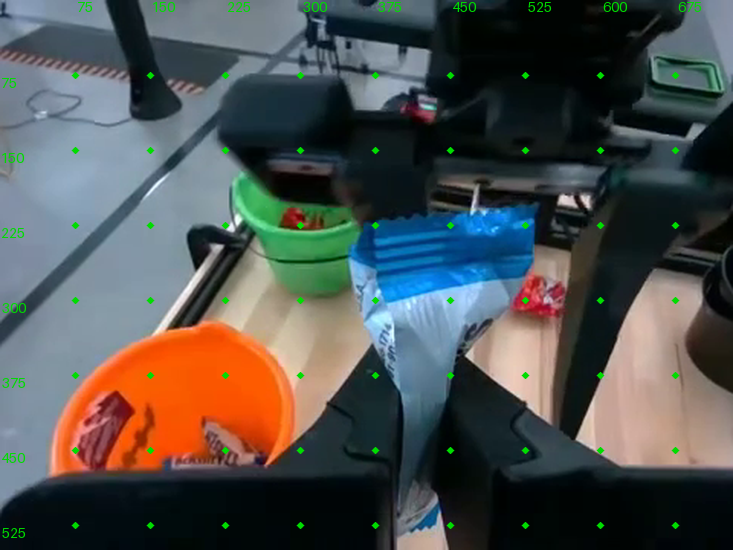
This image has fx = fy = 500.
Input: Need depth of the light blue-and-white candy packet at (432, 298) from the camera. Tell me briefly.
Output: 8.2 centimetres from the camera.
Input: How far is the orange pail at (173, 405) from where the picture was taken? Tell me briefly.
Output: The camera is 44.1 centimetres from the orange pail at (173, 405).
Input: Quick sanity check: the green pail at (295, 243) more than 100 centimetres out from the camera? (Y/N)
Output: N
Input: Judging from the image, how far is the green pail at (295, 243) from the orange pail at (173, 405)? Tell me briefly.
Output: 19.1 centimetres or so.
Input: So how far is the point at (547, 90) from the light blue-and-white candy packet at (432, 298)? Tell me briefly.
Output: Estimated: 8.8 centimetres.
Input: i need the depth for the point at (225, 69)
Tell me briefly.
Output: I'd estimate 282.4 centimetres.
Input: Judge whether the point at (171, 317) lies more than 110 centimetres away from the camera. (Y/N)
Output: N
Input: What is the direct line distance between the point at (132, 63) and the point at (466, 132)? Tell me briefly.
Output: I'd say 265.2 centimetres.
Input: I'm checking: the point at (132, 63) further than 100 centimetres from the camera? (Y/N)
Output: Y
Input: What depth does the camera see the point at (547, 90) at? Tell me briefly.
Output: It's 13.7 centimetres away.
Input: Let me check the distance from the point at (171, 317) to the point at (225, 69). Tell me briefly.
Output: Roughly 263.6 centimetres in a straight line.
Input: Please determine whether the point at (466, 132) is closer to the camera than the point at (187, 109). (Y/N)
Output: Y
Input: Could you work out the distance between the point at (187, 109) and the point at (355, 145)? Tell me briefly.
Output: Around 267.5 centimetres, point to point.
